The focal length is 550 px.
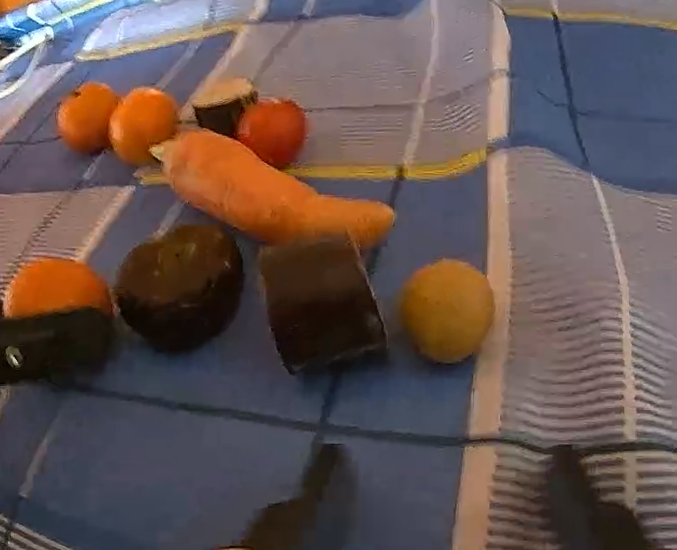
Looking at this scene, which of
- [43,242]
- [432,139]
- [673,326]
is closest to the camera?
[673,326]

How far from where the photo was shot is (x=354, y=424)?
13.8cm

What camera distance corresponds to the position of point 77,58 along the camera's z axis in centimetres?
39.6

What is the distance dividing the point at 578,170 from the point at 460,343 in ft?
0.296

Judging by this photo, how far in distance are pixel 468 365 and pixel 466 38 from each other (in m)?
0.181

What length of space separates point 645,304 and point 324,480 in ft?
0.333

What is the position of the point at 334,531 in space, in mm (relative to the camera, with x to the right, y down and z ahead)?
(-2, 49, 98)

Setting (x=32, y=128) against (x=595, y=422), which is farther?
(x=32, y=128)

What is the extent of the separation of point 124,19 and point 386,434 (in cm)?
42.9

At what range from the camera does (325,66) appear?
0.910 feet

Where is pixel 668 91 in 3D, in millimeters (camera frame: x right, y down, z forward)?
(151, -91, 213)

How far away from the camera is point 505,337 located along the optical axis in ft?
0.466

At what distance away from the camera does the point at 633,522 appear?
7.7 cm

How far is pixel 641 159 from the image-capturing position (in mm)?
185

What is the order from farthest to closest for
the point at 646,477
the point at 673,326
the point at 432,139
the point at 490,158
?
the point at 432,139 > the point at 490,158 > the point at 673,326 > the point at 646,477

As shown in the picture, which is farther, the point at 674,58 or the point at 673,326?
the point at 674,58

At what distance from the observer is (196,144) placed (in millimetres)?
203

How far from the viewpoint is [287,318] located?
5.23 inches

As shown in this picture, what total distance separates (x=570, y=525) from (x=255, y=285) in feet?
0.411

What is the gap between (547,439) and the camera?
120 mm

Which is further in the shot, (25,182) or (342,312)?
(25,182)

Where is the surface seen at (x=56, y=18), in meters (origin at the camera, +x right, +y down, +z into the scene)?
(-0.334, -0.289, 0.513)

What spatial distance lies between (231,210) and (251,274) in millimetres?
25
